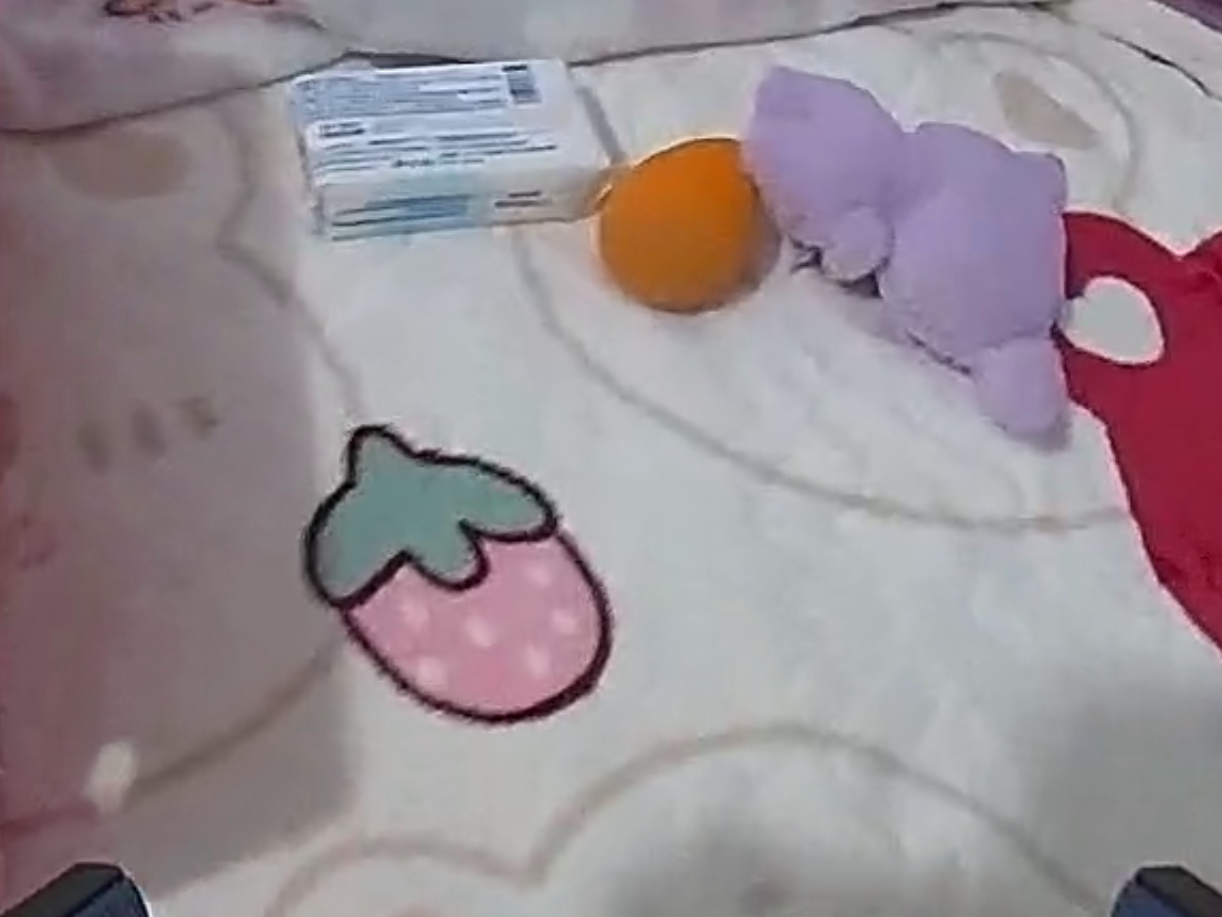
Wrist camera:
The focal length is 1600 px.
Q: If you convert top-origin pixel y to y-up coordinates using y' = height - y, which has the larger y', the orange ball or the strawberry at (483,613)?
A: the orange ball
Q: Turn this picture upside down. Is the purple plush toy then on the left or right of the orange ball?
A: left
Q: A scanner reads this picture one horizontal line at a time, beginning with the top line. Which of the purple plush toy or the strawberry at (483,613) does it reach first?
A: the purple plush toy
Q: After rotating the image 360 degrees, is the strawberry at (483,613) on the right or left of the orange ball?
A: left
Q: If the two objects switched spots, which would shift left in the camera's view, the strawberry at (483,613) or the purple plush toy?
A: the purple plush toy
